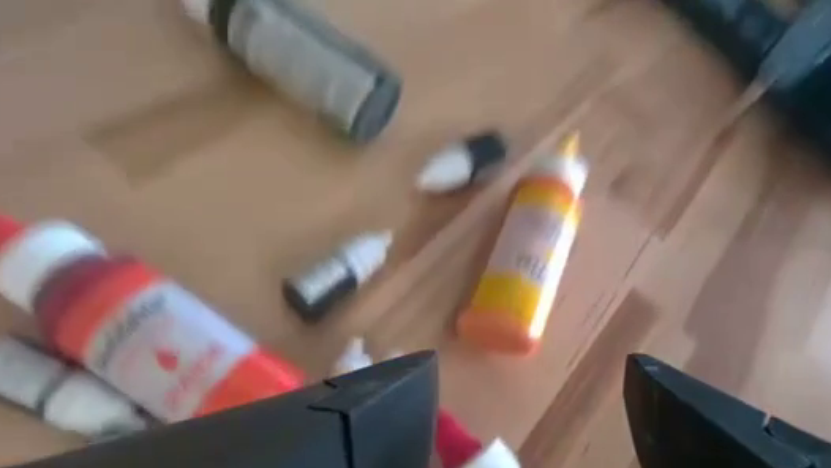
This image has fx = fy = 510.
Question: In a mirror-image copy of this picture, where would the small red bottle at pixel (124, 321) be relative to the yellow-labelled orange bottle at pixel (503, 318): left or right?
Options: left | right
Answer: right

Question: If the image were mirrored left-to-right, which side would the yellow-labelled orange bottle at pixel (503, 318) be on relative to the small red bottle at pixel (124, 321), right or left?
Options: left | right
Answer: left

